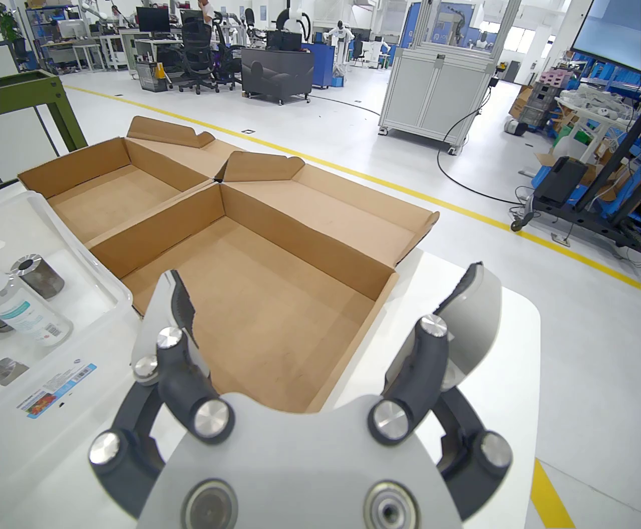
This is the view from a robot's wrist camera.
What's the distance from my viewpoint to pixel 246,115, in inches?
That's 115.3 inches.

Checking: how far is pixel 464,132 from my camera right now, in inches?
Approximately 96.5 inches.

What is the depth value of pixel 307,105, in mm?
Approximately 3629 millimetres.

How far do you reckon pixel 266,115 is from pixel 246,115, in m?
Just about 0.250 metres.

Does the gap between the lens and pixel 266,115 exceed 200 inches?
No

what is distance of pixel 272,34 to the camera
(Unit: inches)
That's 124.9 inches.

